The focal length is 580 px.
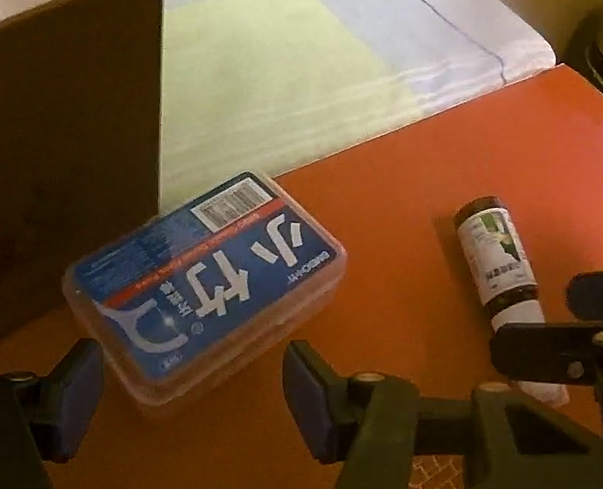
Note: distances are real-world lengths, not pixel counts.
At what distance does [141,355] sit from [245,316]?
1.32 inches

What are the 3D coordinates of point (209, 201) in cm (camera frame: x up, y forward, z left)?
(1.5, 19.7, 3.2)

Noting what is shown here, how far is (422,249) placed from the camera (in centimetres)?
24.0

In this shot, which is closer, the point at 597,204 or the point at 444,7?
the point at 597,204

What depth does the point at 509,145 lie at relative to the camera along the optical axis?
11.43 inches

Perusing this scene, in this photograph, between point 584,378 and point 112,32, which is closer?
point 112,32

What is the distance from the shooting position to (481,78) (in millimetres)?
315

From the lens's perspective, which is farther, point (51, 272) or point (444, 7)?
point (444, 7)

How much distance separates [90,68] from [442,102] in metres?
0.216

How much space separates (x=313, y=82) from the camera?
28.4 cm

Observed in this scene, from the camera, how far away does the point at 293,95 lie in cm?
27.5

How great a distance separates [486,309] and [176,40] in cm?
20.3

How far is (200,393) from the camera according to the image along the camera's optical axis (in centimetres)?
18.3

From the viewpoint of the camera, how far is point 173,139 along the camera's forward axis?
0.800 feet

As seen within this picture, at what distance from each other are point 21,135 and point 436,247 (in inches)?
6.83

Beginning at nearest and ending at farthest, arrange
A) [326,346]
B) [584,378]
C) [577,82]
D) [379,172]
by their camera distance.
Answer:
[584,378]
[326,346]
[379,172]
[577,82]

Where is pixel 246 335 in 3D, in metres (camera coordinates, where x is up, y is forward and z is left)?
(-0.028, 0.176, 0.017)

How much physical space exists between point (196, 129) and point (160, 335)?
0.116 m

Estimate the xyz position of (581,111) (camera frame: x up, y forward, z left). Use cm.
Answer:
(7.9, 32.5, -17.9)

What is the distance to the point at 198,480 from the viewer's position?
0.170m

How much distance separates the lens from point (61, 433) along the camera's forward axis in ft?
0.313

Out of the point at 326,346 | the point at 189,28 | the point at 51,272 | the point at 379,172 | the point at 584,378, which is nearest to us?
the point at 584,378

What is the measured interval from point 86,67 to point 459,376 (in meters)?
0.167
